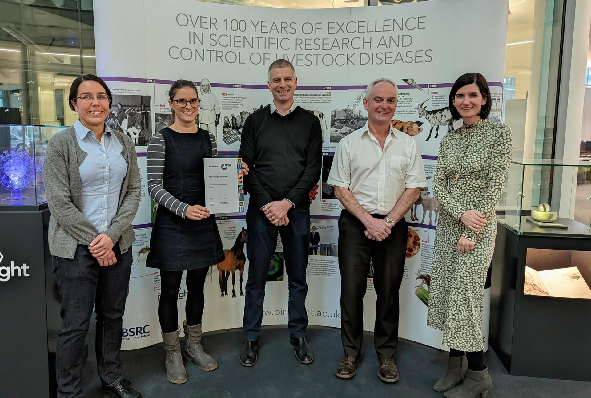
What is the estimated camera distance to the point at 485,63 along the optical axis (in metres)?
3.15

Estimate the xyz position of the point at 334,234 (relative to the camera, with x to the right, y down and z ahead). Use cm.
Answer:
(35, 32, 370)

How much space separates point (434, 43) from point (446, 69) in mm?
237

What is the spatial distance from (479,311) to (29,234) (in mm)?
2714

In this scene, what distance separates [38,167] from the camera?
2.53m

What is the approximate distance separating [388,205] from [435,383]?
1.28 metres

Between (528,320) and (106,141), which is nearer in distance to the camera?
(106,141)

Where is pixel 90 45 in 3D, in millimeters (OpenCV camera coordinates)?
(-2159, -1622, 4379)

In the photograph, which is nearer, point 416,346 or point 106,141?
point 106,141

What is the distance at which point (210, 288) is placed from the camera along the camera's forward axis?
3686 millimetres

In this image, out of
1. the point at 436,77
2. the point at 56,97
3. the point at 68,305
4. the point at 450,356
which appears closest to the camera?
the point at 68,305

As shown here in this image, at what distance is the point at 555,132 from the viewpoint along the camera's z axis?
4.35 metres

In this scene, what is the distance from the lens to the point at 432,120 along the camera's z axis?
3.34m

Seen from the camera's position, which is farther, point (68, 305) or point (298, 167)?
point (298, 167)

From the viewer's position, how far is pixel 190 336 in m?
3.10

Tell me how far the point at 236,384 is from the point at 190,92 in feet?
6.55

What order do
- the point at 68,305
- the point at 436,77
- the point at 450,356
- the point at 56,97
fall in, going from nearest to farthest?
the point at 68,305 < the point at 450,356 < the point at 436,77 < the point at 56,97

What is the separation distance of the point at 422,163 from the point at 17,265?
8.81ft

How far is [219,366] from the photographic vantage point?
310 centimetres

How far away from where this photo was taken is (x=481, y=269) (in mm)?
2504

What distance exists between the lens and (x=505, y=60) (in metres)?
3.76

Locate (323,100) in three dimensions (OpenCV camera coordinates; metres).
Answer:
(0.24, -0.84, 3.57)

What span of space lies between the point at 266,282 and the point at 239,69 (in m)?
1.88
